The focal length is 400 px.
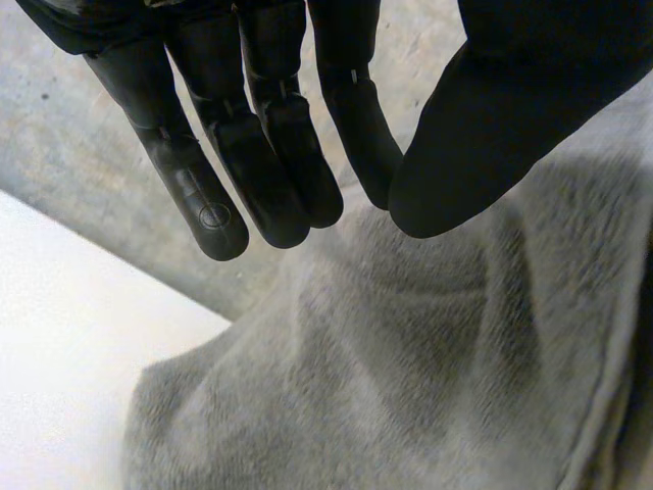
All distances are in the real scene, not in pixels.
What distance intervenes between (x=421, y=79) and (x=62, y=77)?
421 mm

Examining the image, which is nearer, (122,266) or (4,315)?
(4,315)

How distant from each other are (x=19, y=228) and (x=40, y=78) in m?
0.173

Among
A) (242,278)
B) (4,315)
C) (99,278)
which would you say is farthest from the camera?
(242,278)

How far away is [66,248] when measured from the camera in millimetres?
457

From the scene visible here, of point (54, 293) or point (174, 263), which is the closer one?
point (54, 293)

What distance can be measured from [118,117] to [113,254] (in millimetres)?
166

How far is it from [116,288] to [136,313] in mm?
41

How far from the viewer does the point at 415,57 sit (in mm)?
484

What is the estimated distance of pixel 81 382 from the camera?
36.5 cm

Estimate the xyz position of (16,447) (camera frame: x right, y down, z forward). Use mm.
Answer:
(-247, 158, 316)

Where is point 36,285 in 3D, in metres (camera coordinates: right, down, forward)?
(-0.301, 0.038, 0.410)

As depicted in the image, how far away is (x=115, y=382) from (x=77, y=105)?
0.319m

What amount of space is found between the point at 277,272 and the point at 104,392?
23.3 centimetres

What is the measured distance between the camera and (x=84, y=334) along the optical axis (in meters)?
0.395

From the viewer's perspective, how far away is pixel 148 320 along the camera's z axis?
439 mm

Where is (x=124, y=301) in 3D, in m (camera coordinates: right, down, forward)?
(-0.226, 0.059, 0.445)

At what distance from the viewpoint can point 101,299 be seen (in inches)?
17.00

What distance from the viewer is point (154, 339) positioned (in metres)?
0.423

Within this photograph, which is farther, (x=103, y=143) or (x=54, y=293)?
(x=103, y=143)

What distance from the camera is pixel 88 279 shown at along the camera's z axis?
1.453 ft

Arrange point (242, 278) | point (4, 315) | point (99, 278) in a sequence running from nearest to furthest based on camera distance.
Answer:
1. point (4, 315)
2. point (99, 278)
3. point (242, 278)

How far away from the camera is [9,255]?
1.374 ft
